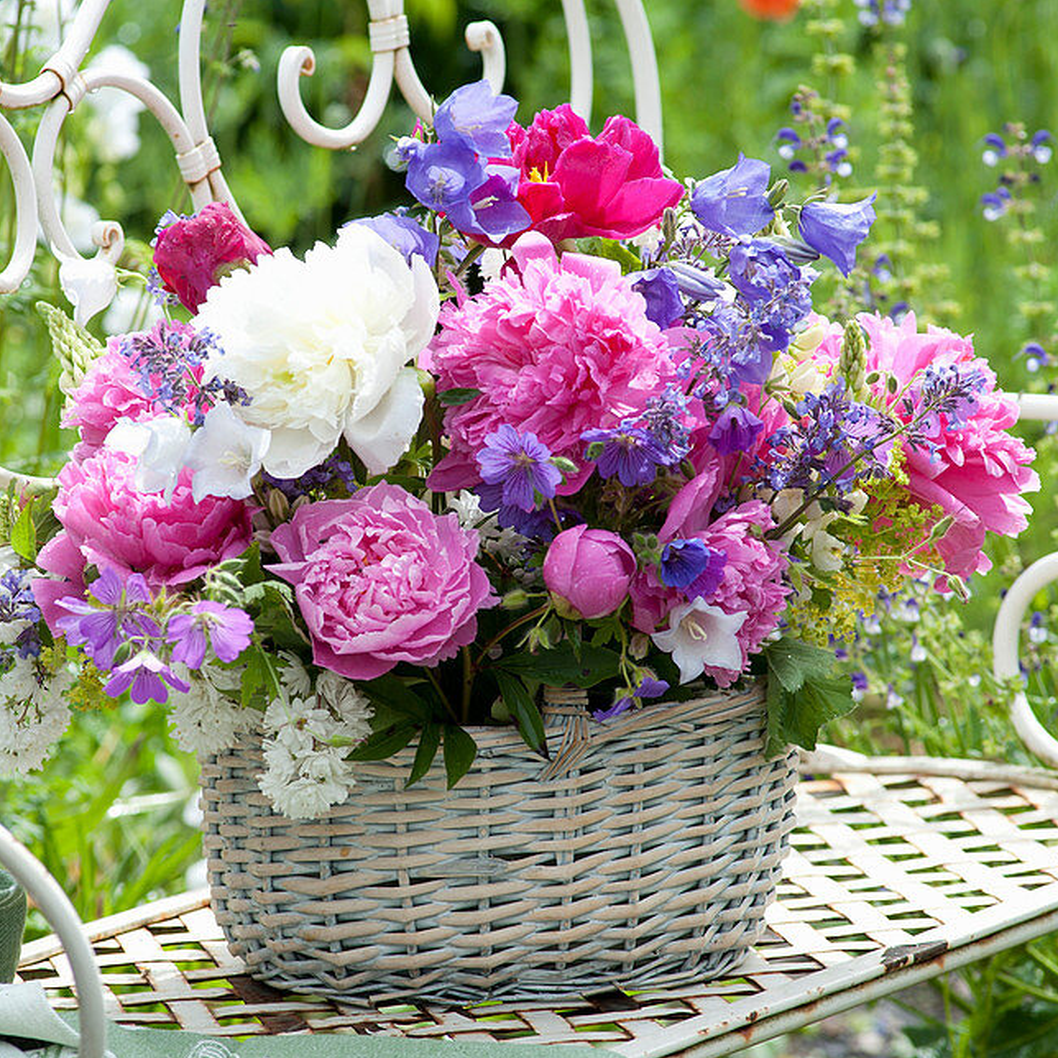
From the viewpoint of this photo, the wicker basket is 128 centimetres away.
Between the flower bouquet at (x=488, y=554) and the wicker basket at (x=516, y=860), the distance is 14 centimetres.
The range from the camera to pixel (x=503, y=812) is 127 centimetres.
The camera is separated from the flower bouquet by 126 centimetres.
